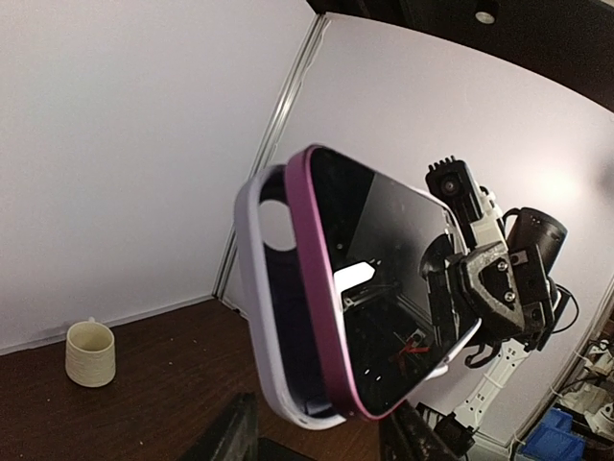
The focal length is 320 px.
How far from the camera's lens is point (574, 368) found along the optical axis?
0.589 meters

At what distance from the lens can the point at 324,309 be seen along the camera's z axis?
66 millimetres

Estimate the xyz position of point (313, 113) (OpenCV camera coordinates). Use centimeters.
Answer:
(-0.8, -36.2, 87.7)

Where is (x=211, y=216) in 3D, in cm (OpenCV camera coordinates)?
(-28.9, -6.6, 86.1)

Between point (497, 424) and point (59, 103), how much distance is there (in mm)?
1205

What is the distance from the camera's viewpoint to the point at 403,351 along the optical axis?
84 millimetres

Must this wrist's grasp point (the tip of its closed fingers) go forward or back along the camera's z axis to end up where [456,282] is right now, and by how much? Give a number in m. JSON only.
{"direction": "forward", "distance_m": 0.057}

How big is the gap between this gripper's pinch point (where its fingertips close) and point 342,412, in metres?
0.034

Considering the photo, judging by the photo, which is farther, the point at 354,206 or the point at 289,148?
the point at 289,148

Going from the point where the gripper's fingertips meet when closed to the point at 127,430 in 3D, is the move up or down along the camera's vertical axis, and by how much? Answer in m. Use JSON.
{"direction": "down", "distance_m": 0.259}

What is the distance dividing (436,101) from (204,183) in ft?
2.060

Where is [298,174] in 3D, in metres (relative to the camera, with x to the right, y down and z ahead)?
(-0.004, -0.015, 0.073)

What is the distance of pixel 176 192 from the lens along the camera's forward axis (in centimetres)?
70.9

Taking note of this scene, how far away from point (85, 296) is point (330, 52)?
2.970 feet

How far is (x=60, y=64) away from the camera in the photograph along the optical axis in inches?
13.74

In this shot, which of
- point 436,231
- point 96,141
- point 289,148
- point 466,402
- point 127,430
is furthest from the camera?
point 289,148

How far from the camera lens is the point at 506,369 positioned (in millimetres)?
493

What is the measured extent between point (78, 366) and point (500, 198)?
944 mm

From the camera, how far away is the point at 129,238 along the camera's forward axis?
634 mm

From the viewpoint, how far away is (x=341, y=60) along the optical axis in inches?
32.75

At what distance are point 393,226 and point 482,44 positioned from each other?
310.2 cm

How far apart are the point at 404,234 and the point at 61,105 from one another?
56.9 centimetres

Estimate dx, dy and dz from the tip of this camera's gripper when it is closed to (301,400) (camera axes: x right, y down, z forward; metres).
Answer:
(-0.004, -0.016, -0.025)

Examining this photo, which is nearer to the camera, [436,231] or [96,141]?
[436,231]

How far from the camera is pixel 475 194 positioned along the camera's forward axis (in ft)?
0.734

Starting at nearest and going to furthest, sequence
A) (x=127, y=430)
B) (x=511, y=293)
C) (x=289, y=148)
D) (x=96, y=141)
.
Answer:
(x=511, y=293), (x=127, y=430), (x=96, y=141), (x=289, y=148)
